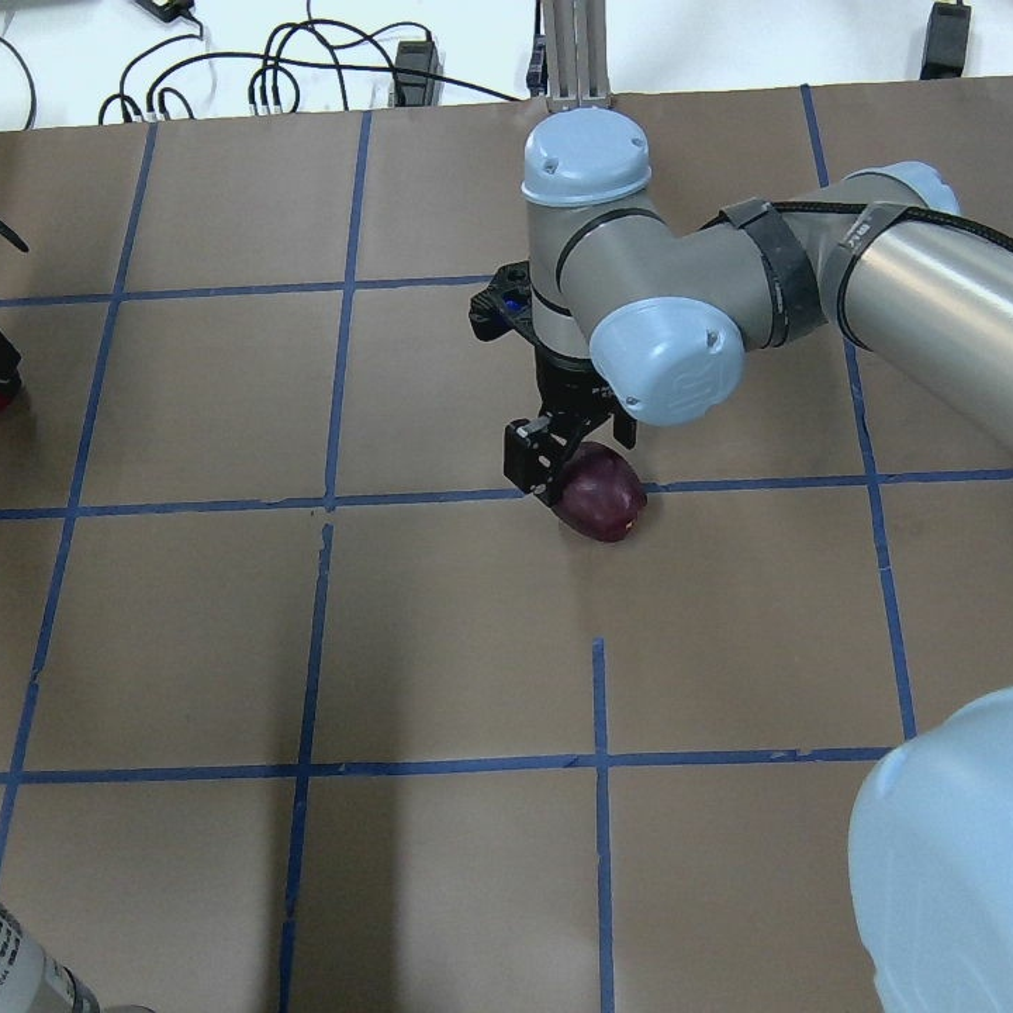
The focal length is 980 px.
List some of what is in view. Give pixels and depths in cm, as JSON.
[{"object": "black power adapter", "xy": [947, 34], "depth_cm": 117.0}]
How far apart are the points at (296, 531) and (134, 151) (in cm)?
52.2
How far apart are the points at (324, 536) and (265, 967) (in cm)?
34.7
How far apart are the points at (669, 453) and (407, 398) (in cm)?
25.6
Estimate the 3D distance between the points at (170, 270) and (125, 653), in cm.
40.7
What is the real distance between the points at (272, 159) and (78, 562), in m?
0.483
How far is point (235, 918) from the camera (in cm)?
75.0
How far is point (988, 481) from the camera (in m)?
0.867
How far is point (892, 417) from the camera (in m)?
0.900
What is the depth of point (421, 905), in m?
0.747
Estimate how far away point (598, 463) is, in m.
0.815
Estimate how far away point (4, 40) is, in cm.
129.5
